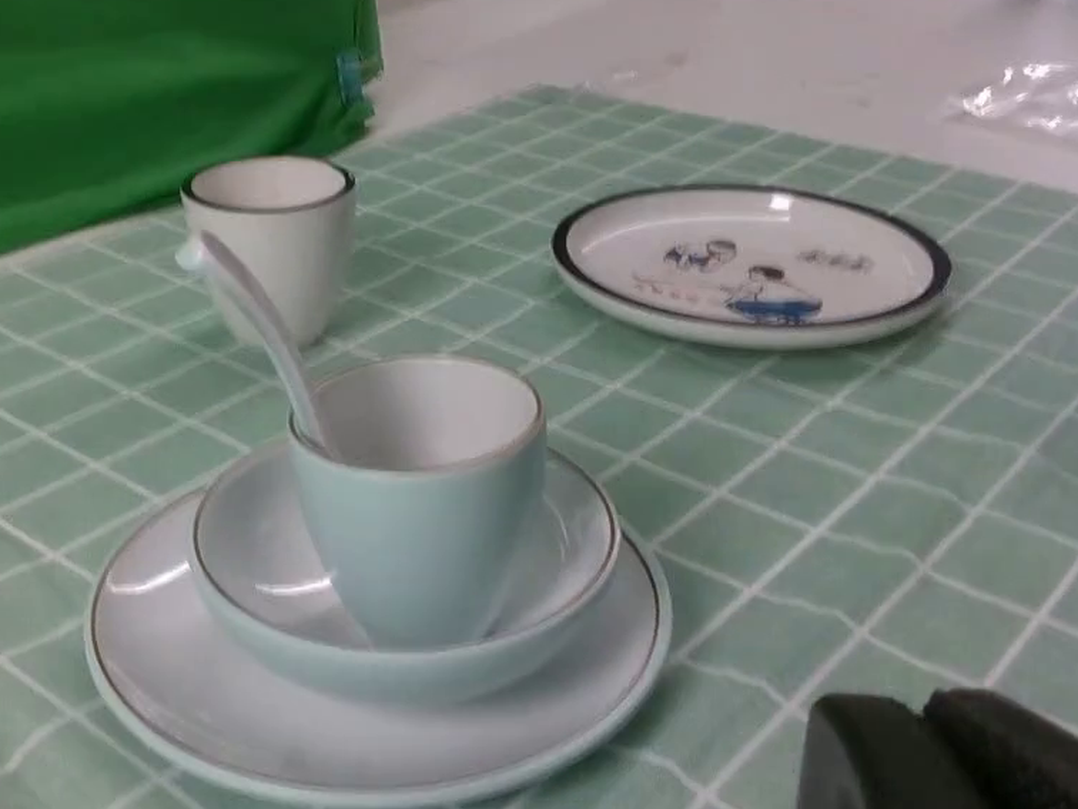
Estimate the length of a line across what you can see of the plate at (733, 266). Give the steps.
Physical size ≈ 19.0 cm
Edges: (558, 267), (950, 267)
Size in pixels = 950 - 558 = 392 px
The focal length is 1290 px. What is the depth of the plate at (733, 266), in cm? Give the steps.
Distance = focal length · physical size / size in pixels = 1290 · 19.0 / 392 = 62.5 cm
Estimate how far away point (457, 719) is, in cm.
36.6
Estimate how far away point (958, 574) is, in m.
0.45
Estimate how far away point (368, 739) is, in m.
0.36
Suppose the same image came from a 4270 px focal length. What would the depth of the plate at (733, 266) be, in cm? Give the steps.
Distance = focal length · physical size / size in pixels = 4270 · 19.0 / 392 = 207.0 cm
